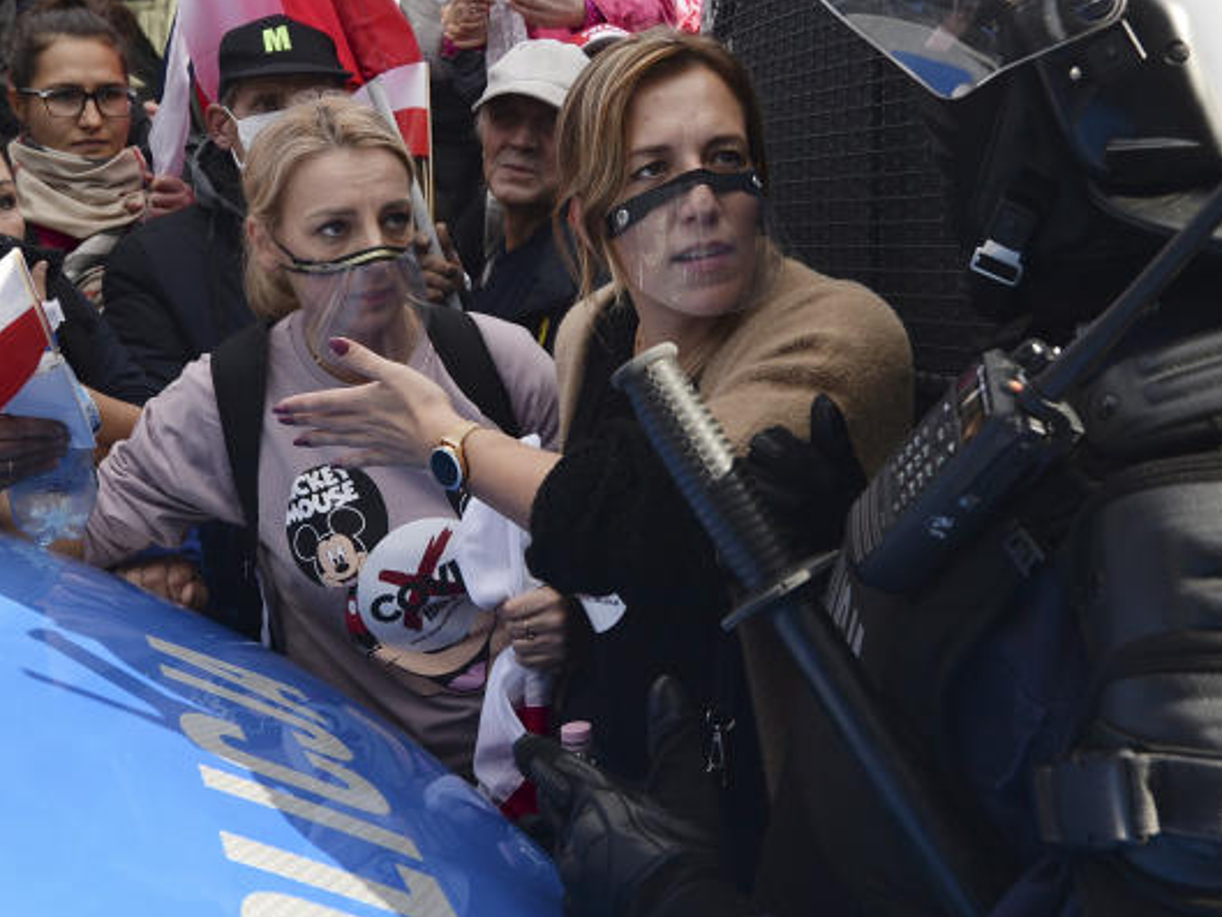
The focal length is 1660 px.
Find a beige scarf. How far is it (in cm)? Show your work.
Pixel: (82, 202)
Edge pixels: (31, 142), (112, 250)
Size in the image = √((112 − 31)² + (250 − 142)²) = 135 px
True size ≈ 21.5 cm
Depth = focal length × true size / size in the image = 1660 × 21.5 / 135 = 264.4 cm
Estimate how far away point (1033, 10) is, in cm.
112.5
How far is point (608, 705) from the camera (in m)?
1.63
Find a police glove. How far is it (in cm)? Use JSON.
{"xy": [636, 862], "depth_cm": 126.5}
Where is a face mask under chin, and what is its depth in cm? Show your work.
Pixel: (359, 303)
Edge pixels: (301, 303), (423, 301)
Size in the image = √((423 − 301)² + (303 − 301)²) = 122 px
True size ≈ 13.6 cm
Depth = focal length × true size / size in the image = 1660 × 13.6 / 122 = 185.0 cm
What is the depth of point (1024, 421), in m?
1.00
